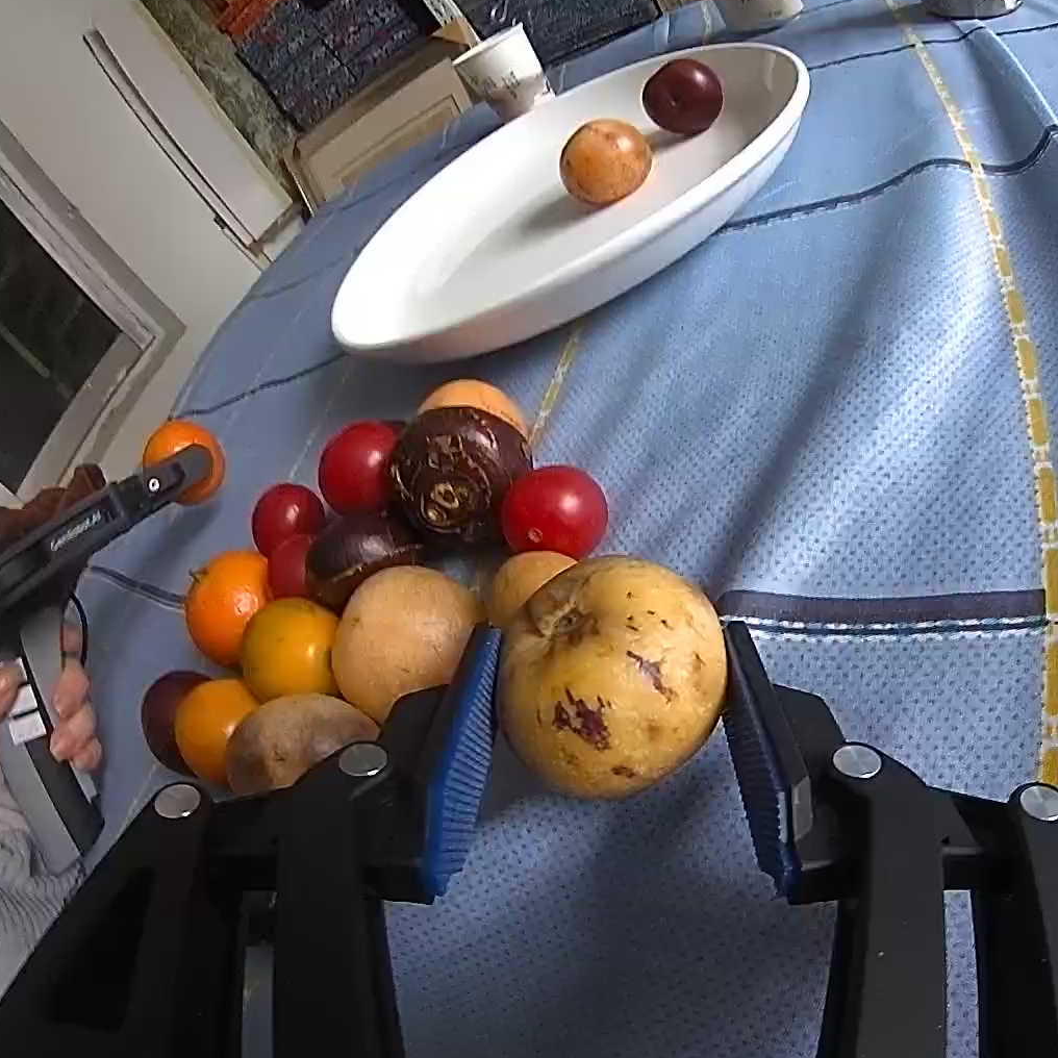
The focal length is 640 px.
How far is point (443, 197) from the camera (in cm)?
36.0
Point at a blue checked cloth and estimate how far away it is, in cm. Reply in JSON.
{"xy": [1005, 413], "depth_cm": 12.7}
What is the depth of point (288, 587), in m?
0.191
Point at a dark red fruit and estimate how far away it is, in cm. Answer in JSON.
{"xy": [554, 507], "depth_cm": 15.4}
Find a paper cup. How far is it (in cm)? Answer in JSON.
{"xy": [502, 71], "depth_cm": 45.6}
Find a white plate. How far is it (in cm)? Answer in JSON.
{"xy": [490, 258], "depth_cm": 30.5}
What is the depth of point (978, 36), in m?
0.241
